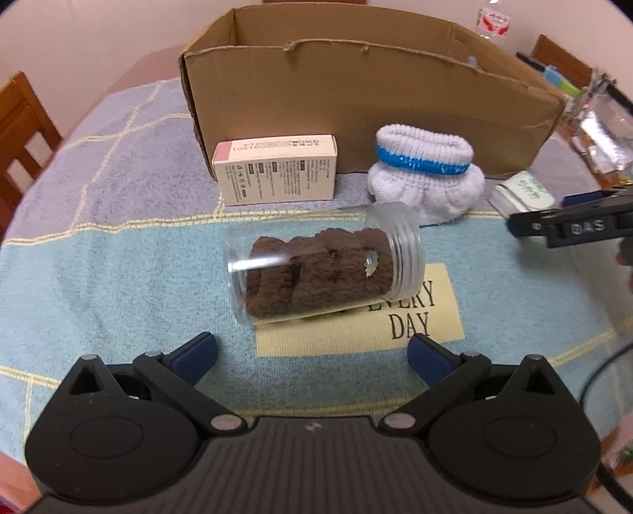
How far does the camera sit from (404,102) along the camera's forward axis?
159 mm

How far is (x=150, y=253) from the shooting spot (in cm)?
17.4

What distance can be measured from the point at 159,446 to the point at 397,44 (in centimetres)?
42.2

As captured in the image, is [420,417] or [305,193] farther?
[305,193]

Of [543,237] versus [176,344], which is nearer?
[176,344]

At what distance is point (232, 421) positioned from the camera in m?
0.061

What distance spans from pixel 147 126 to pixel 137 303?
0.715ft

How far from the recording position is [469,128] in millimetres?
175

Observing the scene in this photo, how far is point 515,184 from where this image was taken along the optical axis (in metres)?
0.195

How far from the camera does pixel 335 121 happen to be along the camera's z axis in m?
0.172

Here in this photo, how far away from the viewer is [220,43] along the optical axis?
0.196 metres

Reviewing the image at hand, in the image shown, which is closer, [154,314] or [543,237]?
[154,314]

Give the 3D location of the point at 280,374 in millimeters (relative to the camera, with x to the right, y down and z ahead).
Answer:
(-17, 55, 140)

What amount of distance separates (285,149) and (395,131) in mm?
69

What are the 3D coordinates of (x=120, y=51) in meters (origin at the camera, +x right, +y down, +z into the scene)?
(-0.778, -0.863, 0.750)

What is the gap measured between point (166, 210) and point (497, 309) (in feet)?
0.779

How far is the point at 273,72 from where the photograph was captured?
0.138 metres

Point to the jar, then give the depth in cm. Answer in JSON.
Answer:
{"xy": [323, 267], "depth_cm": 13.0}
